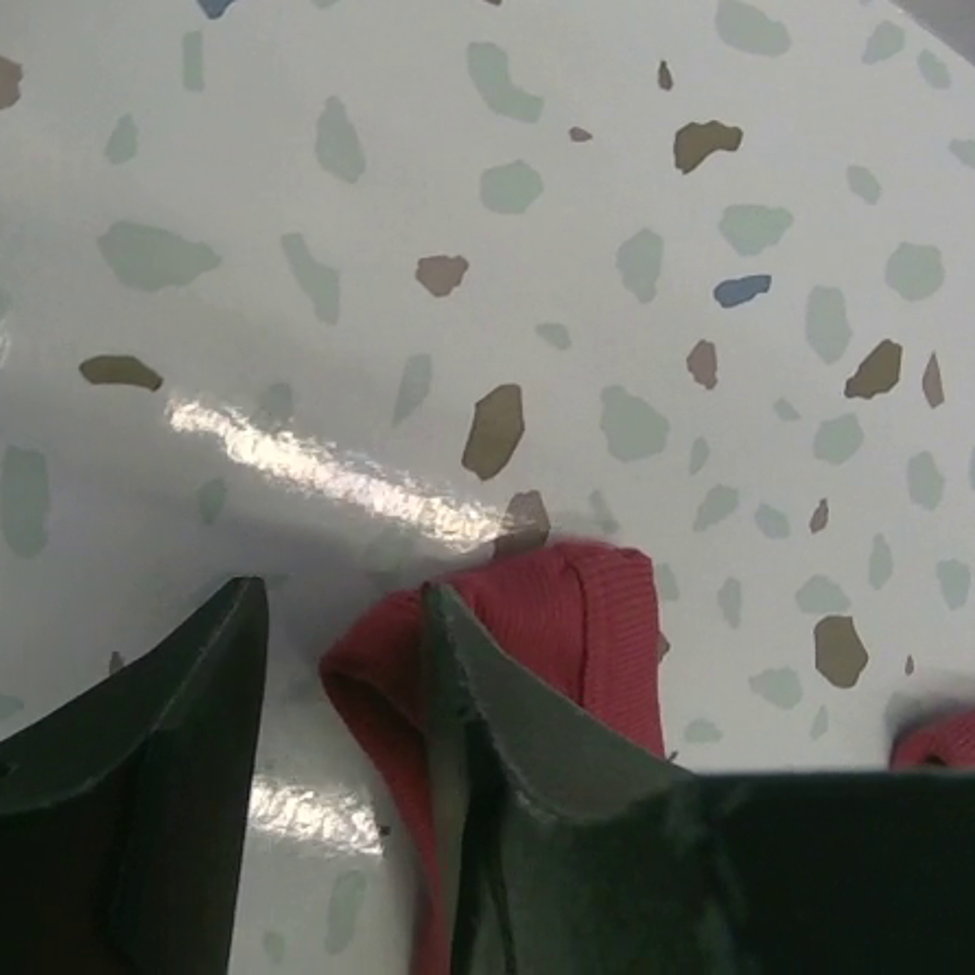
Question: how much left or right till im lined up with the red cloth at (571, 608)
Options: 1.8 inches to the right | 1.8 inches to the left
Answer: 1.8 inches to the right

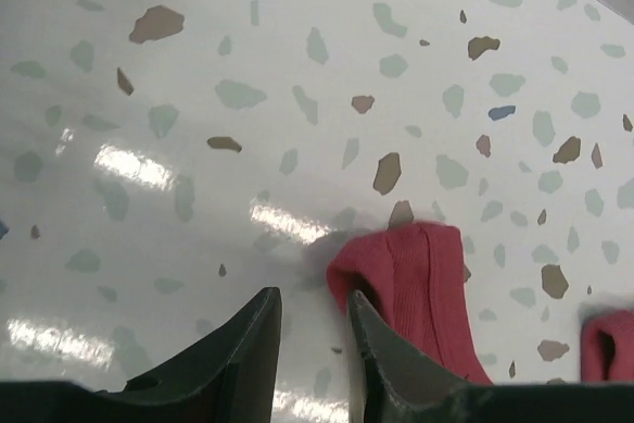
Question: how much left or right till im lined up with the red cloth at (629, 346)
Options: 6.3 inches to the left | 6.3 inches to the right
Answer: 6.3 inches to the right

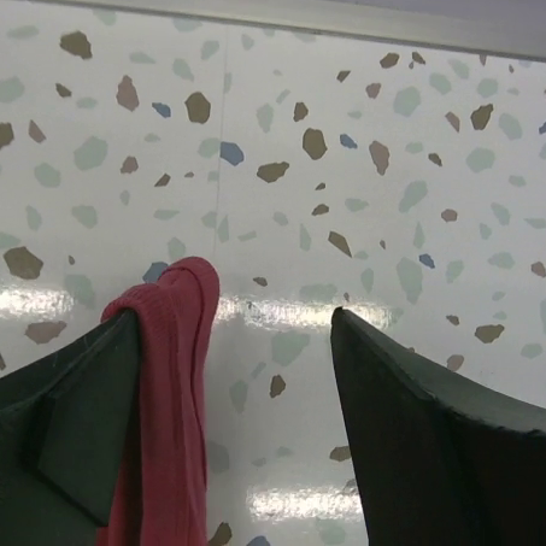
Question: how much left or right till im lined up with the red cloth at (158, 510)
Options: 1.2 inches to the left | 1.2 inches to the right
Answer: 1.2 inches to the left

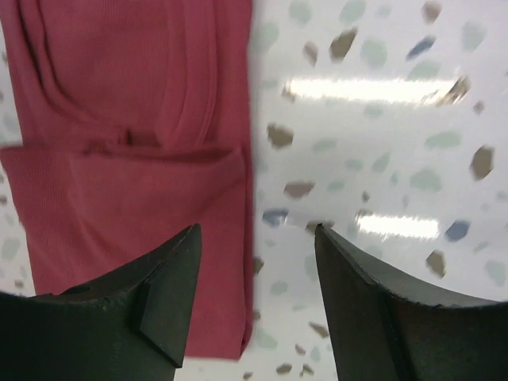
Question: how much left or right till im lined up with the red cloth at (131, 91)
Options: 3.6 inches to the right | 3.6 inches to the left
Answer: 3.6 inches to the left

